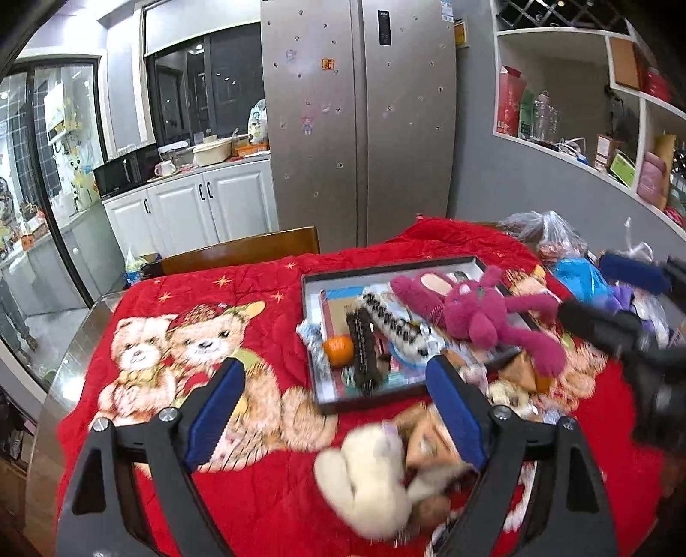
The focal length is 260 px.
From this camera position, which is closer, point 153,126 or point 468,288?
point 468,288

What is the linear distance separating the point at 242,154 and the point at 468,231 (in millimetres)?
1519

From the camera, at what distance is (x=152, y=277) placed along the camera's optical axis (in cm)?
53.0

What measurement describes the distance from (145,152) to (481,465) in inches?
82.43

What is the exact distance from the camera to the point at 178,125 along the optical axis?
151.7 cm

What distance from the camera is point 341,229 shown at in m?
1.348

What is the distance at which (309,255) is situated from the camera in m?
0.516

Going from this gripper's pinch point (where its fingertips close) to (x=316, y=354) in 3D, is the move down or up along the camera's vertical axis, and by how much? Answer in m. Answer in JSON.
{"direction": "down", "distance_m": 0.038}

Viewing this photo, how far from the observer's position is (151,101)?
1314mm

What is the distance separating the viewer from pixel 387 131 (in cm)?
104.4

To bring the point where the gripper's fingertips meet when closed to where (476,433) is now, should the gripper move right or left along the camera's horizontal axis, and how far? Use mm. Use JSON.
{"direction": "right", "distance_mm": 43}

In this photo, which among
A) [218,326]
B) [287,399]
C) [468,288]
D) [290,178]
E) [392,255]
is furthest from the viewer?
[290,178]

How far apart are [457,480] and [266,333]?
1.009ft

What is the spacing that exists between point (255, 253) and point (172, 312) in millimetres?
251

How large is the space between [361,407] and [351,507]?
0.115m

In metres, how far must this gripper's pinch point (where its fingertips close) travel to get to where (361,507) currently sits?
0.138

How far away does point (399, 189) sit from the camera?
4.040 feet

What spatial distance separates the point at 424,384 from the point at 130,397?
0.379 metres

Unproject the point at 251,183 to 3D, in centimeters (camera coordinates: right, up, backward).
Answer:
(-53.0, 64.5, -149.3)

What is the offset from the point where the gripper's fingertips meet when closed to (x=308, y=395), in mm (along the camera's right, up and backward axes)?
(-31, -89, -150)

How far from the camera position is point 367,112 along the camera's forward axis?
0.981 meters

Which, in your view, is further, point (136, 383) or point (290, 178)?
point (290, 178)

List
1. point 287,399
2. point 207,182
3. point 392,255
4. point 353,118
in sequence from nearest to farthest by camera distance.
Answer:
1. point 287,399
2. point 392,255
3. point 353,118
4. point 207,182

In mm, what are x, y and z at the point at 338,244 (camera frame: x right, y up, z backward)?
(10, 226, -1400)

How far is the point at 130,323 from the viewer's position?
0.371 meters

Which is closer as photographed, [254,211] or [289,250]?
[289,250]

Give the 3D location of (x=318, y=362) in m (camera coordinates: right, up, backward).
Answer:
(-0.019, -0.082, -0.279)
